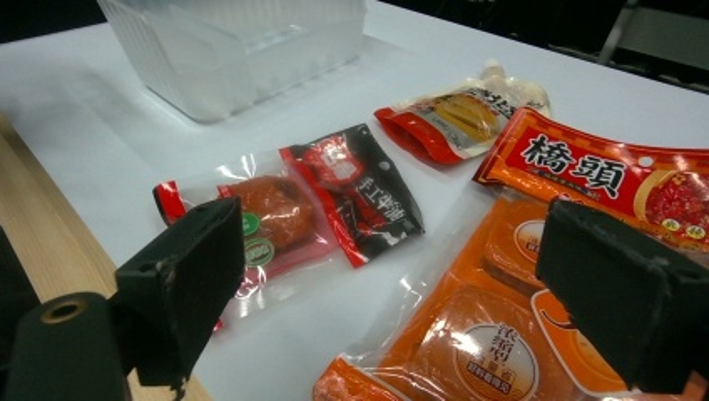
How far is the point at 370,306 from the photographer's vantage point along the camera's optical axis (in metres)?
0.197

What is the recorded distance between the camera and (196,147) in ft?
0.977

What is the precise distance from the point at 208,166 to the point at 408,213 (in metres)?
0.160

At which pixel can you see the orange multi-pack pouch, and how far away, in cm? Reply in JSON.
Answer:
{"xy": [470, 323], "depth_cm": 17.1}

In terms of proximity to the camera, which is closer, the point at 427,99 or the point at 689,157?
the point at 689,157

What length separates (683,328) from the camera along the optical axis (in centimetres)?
6.2

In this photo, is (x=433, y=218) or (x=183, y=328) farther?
(x=433, y=218)

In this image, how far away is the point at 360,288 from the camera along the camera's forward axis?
205 mm

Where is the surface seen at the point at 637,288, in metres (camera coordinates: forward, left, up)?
(0.067, -0.053, -0.016)

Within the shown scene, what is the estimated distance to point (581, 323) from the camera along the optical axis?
0.269ft

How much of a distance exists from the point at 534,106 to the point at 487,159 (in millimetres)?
107

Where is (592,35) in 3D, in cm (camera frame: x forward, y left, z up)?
(172.7, -114.5, 78.7)

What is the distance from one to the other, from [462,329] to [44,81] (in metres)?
0.465

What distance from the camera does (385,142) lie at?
305 mm

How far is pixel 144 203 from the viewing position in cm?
25.1

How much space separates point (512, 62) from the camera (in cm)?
42.2

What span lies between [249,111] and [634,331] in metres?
0.327

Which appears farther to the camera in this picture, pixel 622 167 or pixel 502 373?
pixel 622 167
